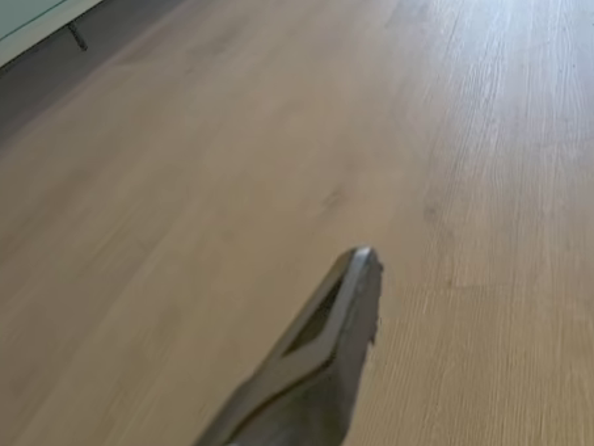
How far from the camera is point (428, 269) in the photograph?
81.5 centimetres

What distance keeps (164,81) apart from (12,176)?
0.38 m

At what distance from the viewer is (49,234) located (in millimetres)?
1226

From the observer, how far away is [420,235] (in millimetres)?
871

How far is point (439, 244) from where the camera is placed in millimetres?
843

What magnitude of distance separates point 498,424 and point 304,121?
761mm

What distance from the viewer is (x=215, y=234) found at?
41.18 inches

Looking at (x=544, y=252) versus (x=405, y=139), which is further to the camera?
(x=405, y=139)

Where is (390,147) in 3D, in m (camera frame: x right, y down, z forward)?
(0.149, -0.122, 1.076)

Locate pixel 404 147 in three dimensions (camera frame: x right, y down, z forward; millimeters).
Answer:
(170, -120, 1060)

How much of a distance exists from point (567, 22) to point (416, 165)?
1.759 feet

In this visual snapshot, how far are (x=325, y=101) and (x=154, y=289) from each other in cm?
49.4

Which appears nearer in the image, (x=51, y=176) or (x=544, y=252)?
(x=544, y=252)

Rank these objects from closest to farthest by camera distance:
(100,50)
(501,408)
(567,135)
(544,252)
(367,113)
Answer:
(501,408)
(544,252)
(567,135)
(367,113)
(100,50)

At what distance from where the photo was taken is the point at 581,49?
1117 mm

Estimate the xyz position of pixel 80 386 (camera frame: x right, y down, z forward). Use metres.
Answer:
(-0.239, 0.188, 0.888)

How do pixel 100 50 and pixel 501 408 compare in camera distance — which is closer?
pixel 501 408

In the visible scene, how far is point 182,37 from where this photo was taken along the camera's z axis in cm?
189.0

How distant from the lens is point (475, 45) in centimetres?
128.4

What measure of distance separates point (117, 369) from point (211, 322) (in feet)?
0.38

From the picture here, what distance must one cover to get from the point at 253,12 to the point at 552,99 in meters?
1.10

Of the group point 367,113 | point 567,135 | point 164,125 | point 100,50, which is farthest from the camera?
point 100,50

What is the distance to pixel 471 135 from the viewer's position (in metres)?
1.02
